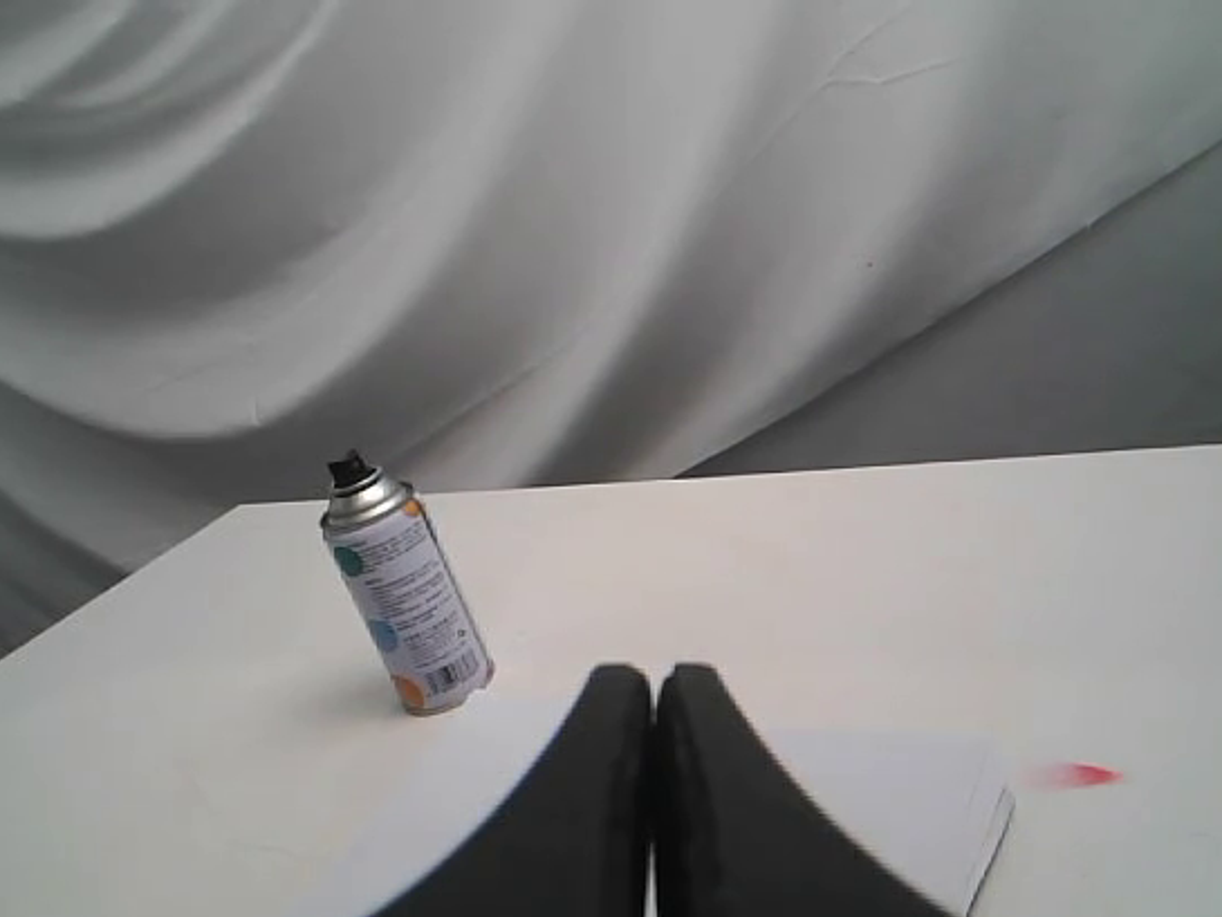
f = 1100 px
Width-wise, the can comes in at two inches.
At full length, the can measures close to six inches.
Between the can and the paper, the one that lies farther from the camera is the can.
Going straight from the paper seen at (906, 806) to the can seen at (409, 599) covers twelve inches.
